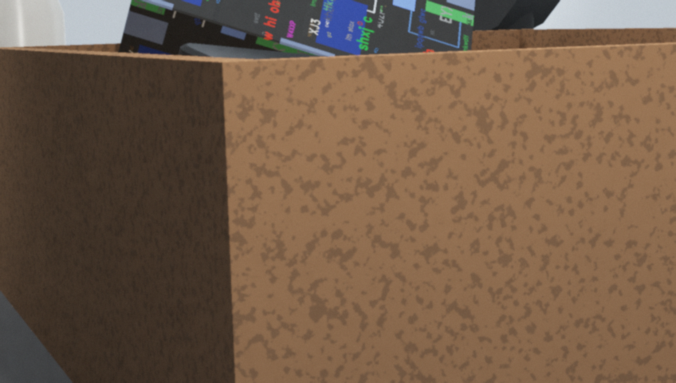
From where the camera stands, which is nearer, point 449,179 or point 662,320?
point 449,179

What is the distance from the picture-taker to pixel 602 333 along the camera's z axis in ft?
1.081

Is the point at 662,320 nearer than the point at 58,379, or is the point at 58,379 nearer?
the point at 662,320

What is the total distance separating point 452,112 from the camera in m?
0.308

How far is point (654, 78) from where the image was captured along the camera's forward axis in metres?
0.327

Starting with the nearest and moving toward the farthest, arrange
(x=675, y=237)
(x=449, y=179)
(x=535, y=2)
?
(x=449, y=179)
(x=675, y=237)
(x=535, y=2)

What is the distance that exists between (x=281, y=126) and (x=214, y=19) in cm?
34.6

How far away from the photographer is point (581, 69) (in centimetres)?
32.0

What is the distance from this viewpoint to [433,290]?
1.021 ft

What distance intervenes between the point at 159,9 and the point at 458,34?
15.2cm

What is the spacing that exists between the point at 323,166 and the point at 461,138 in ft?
0.113

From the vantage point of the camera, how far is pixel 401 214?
0.306 meters

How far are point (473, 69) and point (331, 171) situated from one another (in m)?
0.042

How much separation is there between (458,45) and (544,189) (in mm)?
360

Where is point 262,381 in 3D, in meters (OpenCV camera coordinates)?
(-0.017, 0.042, 0.298)

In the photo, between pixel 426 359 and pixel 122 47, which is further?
pixel 122 47

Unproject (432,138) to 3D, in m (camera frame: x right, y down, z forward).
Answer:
(0.022, -0.012, 0.307)

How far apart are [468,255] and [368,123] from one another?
40 millimetres

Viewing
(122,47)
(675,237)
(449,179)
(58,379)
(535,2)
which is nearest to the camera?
(449,179)

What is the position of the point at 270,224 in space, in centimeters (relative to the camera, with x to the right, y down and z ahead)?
(-1.5, 0.7, 29.5)

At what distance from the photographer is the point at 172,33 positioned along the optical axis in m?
0.637

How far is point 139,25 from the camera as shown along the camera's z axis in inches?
25.05

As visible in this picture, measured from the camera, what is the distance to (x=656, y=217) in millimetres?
332
